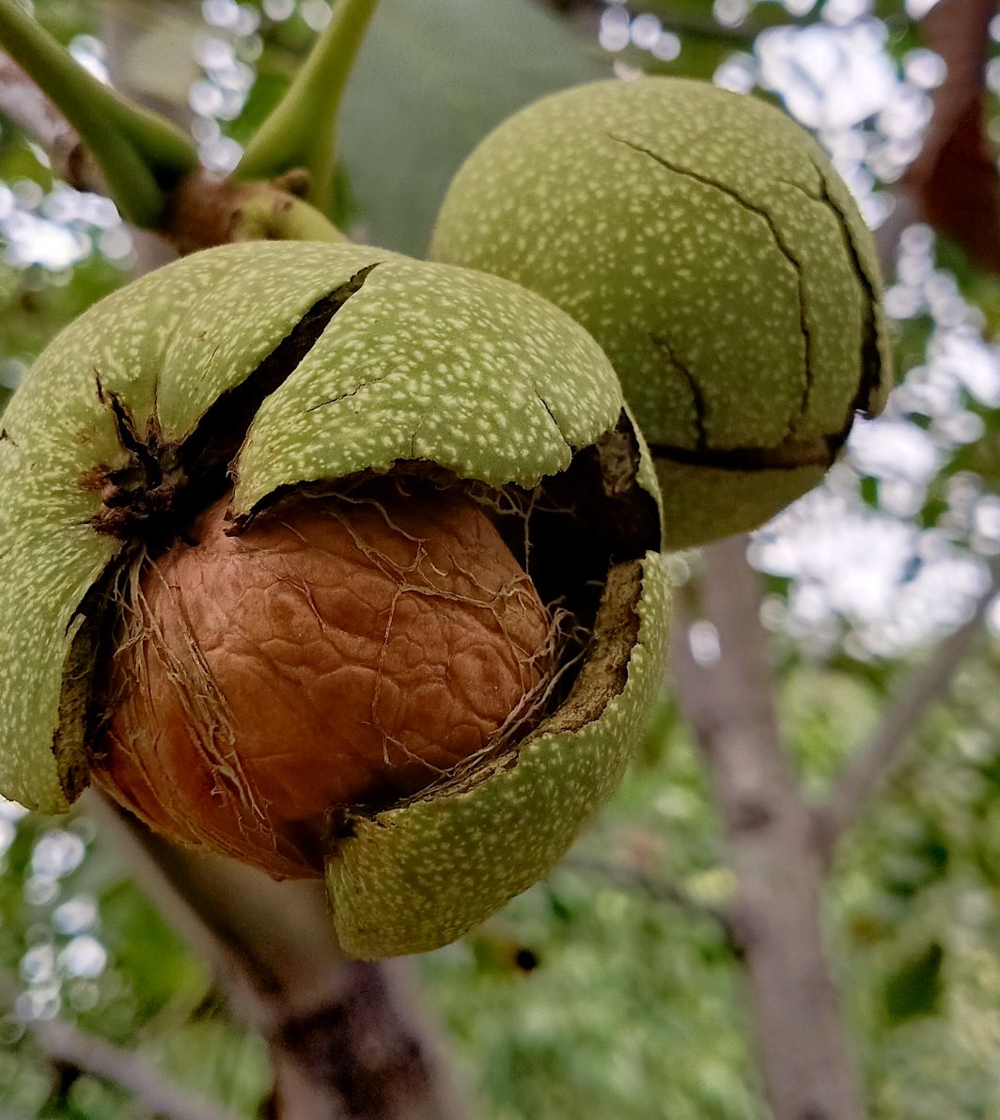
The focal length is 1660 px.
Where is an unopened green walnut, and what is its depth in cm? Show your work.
Pixel: (692, 280)
Opposite edges: (544, 99), (834, 458)
Apparent span = sqrt((834 - 544)**2 + (458 - 99)**2) = 461 px
Real span ~ 4.3 cm
Depth = focal length * real span / apparent span = 1660 * 4.3 / 461 = 15.5 cm
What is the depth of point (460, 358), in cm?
12.3
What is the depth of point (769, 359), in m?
0.15
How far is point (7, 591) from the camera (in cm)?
12.5
